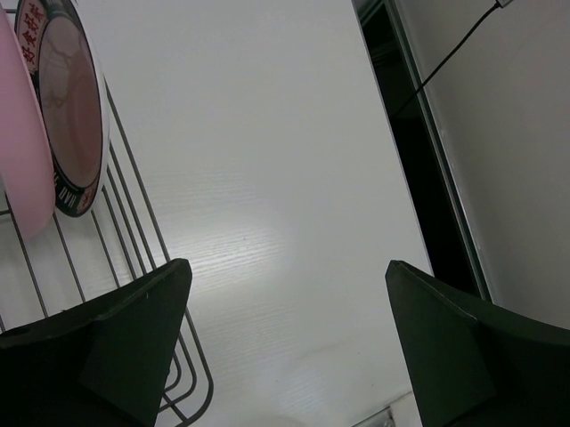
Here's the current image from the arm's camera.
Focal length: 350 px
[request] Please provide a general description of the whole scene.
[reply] A wire rack holding upright plates stands at the left of a plain, pale surface. Two dark gripper fingers extend into view from the lower part of the image. A dark gap and a light-coloured area with a thin black cable are visible on the right.
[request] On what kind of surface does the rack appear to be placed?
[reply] The rack appears to be placed on a smooth, plain white surface.
[request] How far from the camera would you say the point at pixel [18, 151] is (centimetres)? Answer in JSON.
[reply] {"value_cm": 19.7}
[request] how far is the point at [129, 228] from the point at pixel [18, 151] in real life
In centimetres, please. Answer in JSON.
[reply] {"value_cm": 14.9}
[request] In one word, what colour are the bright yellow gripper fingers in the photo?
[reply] Black
